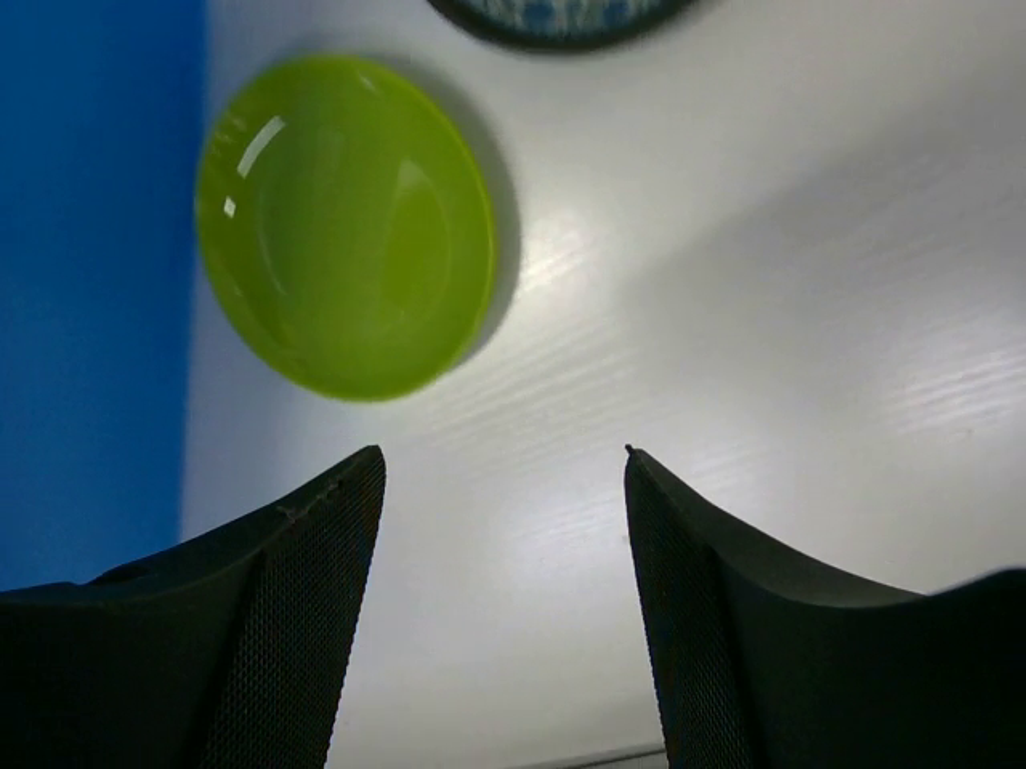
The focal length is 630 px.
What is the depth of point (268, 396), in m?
0.334
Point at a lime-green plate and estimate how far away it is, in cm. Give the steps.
Pixel: (343, 207)
Edges: (267, 73), (423, 384)
Size in the image = √((423 - 267)² + (384 - 73)²) = 348 px
Actual size ≈ 14.9 cm
Depth = focal length × actual size / size in the image = 630 × 14.9 / 348 = 27.0 cm
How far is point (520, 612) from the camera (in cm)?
33.3
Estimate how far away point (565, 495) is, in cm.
30.2
